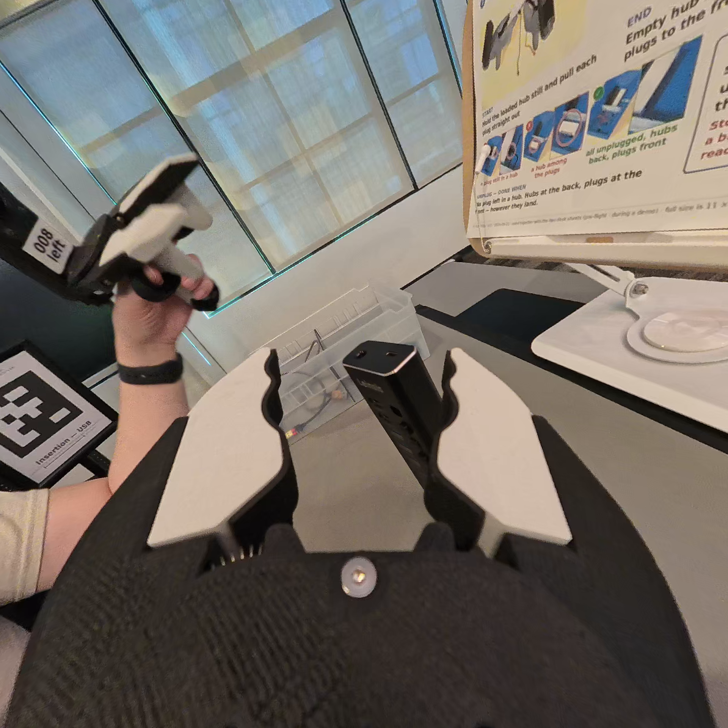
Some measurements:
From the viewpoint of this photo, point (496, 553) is 6.3 cm away.
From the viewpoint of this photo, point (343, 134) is 257.8 cm away.
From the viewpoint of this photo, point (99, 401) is 85.3 cm away.
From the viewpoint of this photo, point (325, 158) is 259.9 cm away.
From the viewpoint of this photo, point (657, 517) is 18.8 cm away.
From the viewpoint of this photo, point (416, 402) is 16.1 cm away.
